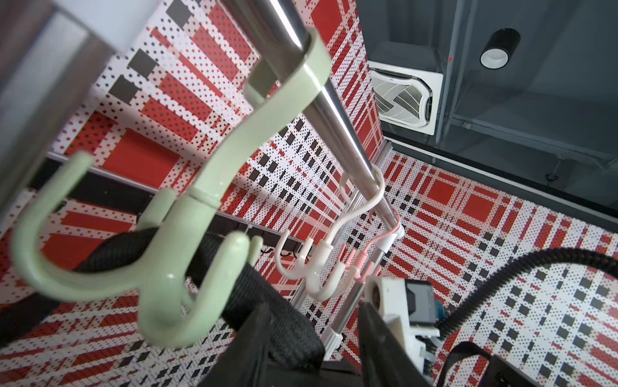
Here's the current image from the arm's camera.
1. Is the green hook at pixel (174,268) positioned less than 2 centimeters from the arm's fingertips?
No.
